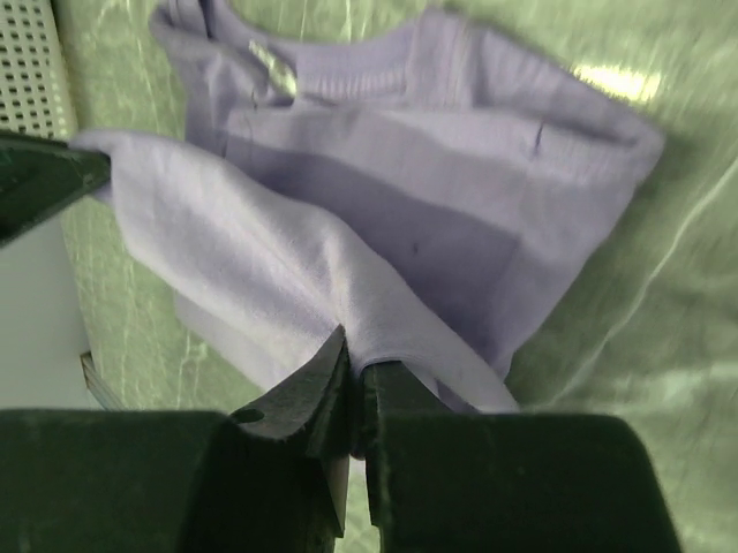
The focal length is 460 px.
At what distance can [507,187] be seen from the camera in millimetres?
172

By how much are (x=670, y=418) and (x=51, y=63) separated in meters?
0.57

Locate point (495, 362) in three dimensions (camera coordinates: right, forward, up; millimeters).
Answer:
(50, 192, -37)

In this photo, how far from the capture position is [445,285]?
0.662 ft

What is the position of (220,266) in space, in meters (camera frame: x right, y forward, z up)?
(-0.069, 0.198, 0.003)

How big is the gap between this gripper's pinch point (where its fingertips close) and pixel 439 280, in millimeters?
65

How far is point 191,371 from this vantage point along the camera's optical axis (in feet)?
1.53

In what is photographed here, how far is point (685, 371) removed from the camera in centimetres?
15.7

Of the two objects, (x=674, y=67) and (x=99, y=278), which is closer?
(x=674, y=67)

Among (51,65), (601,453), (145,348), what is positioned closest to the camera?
(601,453)

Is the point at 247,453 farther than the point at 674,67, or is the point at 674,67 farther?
the point at 674,67

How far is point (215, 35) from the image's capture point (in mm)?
269

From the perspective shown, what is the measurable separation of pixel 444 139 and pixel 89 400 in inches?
35.98

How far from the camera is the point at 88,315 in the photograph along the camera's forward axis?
690 mm

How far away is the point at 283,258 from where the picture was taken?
0.569 ft

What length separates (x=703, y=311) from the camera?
5.84 inches

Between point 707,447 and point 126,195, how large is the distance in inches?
11.11

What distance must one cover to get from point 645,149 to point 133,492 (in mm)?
158

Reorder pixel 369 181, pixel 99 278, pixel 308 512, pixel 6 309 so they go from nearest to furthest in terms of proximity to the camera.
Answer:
pixel 308 512
pixel 369 181
pixel 99 278
pixel 6 309

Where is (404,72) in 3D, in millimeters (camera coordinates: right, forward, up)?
(11, 194, 87)

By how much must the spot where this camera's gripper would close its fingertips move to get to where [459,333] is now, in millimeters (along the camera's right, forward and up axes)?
(41, 52, -8)

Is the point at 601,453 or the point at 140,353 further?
the point at 140,353

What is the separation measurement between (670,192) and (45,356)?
2.968ft

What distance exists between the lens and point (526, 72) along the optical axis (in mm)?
161

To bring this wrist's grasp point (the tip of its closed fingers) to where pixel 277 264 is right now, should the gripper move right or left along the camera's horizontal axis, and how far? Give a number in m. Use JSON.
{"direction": "left", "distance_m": 0.034}

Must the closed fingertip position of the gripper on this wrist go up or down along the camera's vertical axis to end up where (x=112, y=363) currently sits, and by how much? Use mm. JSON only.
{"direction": "down", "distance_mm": 116}

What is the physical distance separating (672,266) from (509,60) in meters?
0.09
